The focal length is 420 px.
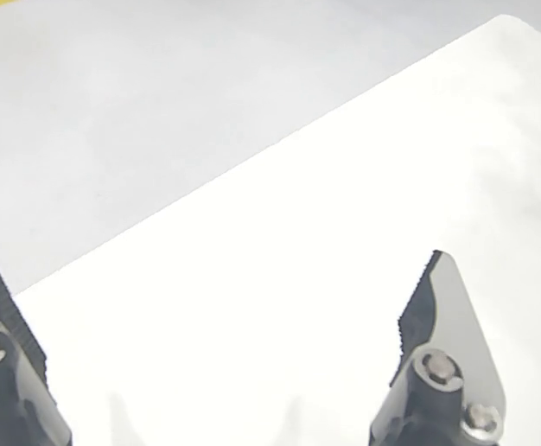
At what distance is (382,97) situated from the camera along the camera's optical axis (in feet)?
1.671

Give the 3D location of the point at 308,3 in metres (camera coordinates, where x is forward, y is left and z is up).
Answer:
(1.791, -0.162, 0.932)

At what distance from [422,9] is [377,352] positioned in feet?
6.560

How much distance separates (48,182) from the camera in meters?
1.049

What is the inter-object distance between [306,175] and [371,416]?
0.722 ft

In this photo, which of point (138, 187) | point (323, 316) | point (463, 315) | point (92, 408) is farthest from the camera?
point (138, 187)

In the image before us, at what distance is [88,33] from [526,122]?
143.3 centimetres

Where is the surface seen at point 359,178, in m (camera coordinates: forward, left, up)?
(0.430, -0.088, 0.044)

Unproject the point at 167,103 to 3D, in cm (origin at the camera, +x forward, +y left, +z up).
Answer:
(130.3, 32.9, 38.3)

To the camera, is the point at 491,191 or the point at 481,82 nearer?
the point at 491,191

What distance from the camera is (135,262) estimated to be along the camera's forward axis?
0.322m

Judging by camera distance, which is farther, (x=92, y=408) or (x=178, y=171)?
(x=178, y=171)

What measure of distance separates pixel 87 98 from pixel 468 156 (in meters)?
1.149

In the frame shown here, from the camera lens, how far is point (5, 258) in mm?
913

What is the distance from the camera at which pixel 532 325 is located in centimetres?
38.2

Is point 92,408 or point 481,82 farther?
point 481,82

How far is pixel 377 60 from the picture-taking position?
1.637 m

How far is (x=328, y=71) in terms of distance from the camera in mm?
1542

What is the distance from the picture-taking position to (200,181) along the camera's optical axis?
1151 millimetres

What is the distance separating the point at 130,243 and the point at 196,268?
59 mm

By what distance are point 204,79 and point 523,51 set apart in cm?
99.0

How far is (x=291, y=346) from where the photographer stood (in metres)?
0.316

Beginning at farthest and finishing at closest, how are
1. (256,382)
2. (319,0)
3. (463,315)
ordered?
(319,0)
(256,382)
(463,315)
